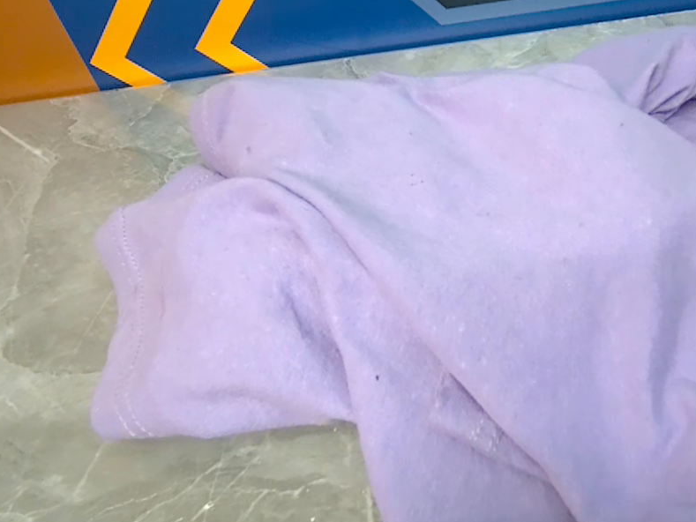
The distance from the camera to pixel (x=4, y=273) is 35.3 cm.
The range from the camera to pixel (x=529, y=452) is 16.6 cm.
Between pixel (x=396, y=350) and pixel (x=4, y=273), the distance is 24.1 cm.
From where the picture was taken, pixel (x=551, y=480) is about 16.4 cm away.
